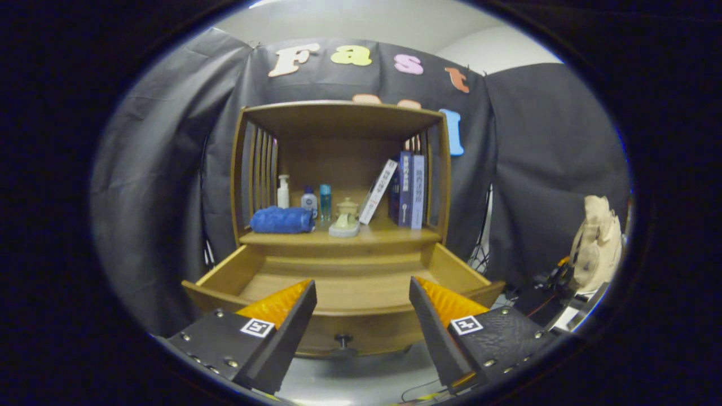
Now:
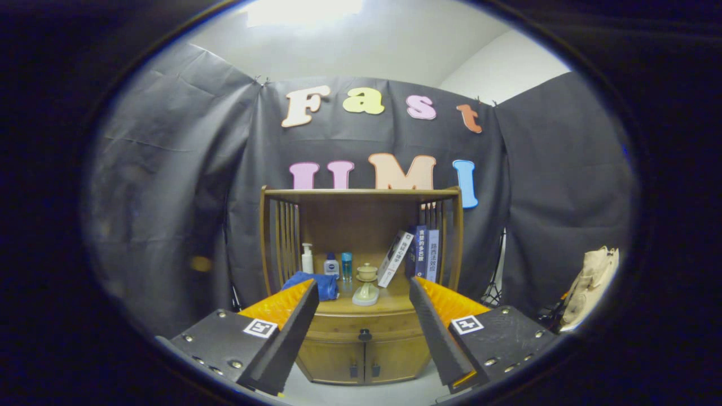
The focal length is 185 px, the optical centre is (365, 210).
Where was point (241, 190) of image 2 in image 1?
[221, 133]
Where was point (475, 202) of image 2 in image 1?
[461, 150]
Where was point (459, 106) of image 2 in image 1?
[447, 68]
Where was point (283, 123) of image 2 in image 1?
[270, 73]
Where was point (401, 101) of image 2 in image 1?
[389, 58]
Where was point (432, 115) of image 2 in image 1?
[419, 71]
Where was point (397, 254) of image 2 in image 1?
[379, 184]
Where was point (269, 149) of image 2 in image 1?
[254, 96]
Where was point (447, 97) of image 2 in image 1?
[436, 60]
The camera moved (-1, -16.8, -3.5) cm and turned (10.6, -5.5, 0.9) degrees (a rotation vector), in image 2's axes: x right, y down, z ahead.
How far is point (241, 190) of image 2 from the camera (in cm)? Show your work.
In image 1: (221, 133)
Lens distortion: too large to triangulate
Depth: about 73.2 cm
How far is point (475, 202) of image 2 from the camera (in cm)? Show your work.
In image 1: (461, 150)
Lens distortion: too large to triangulate
Depth: about 91.6 cm
